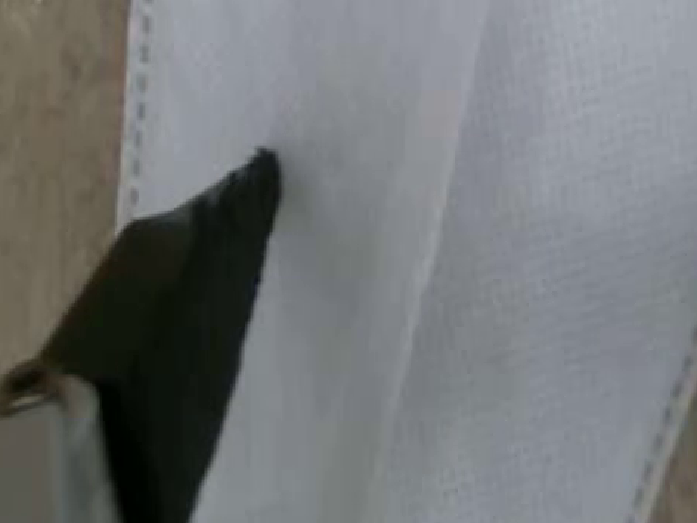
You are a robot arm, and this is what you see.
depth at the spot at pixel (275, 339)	5.7 inches.
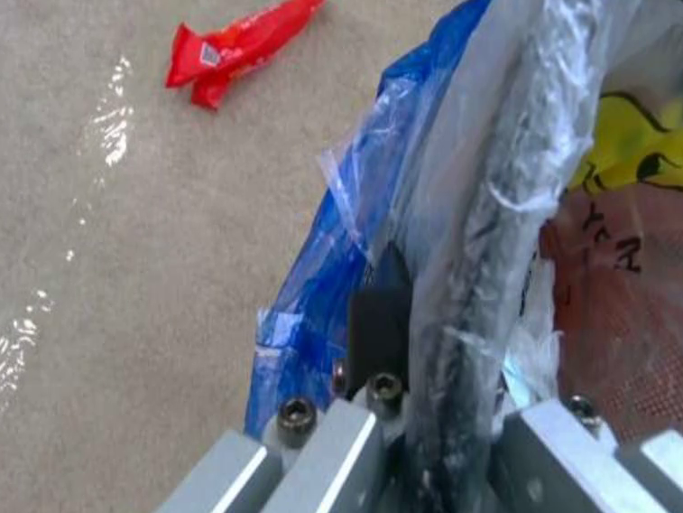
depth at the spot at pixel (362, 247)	5.9 inches.
